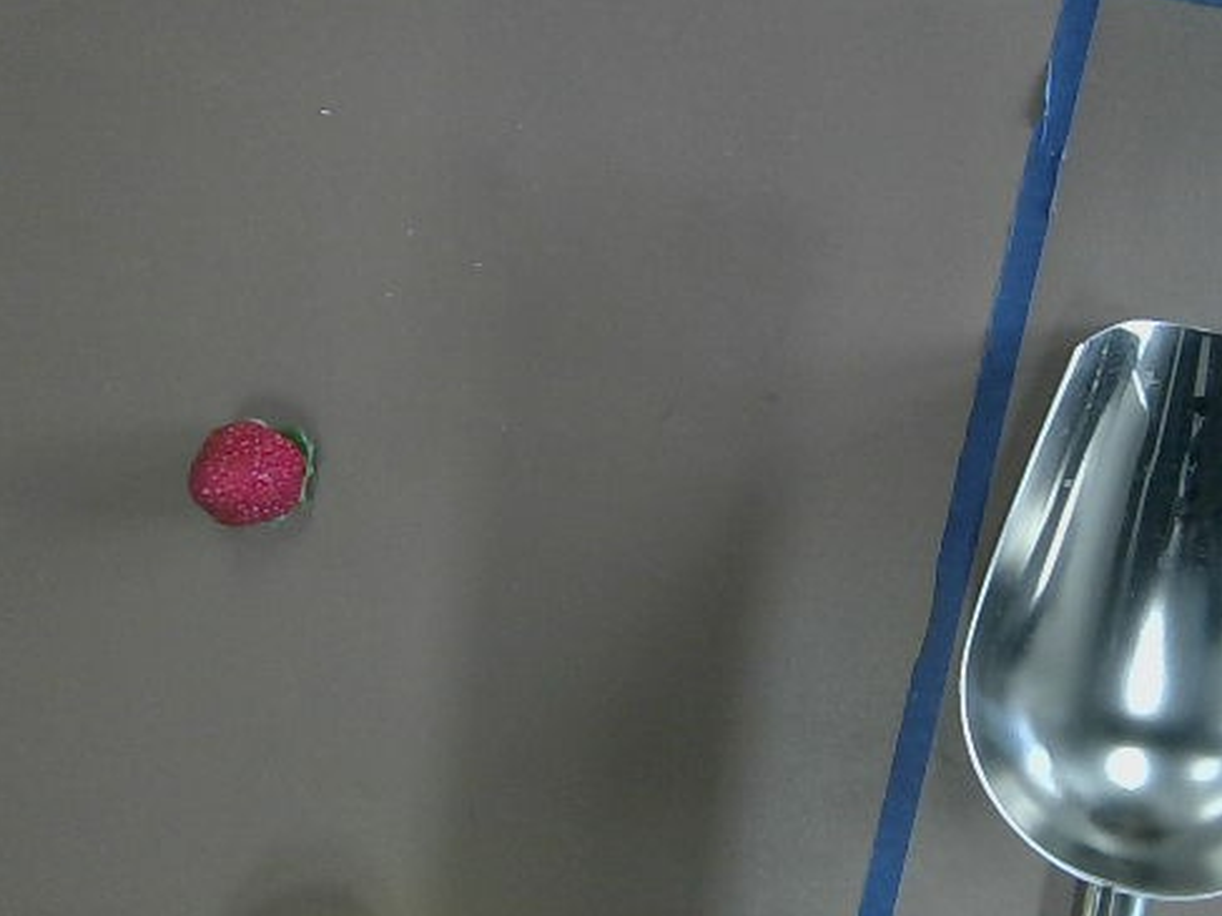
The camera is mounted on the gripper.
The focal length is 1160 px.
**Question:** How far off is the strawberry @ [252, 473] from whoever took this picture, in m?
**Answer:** 0.335 meters from the camera.

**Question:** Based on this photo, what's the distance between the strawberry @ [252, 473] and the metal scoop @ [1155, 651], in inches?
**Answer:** It's about 10.1 inches.

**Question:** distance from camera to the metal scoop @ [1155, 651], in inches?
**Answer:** It's about 12.2 inches away.

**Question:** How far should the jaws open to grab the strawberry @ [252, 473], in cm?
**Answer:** It's about 3.5 centimeters across.

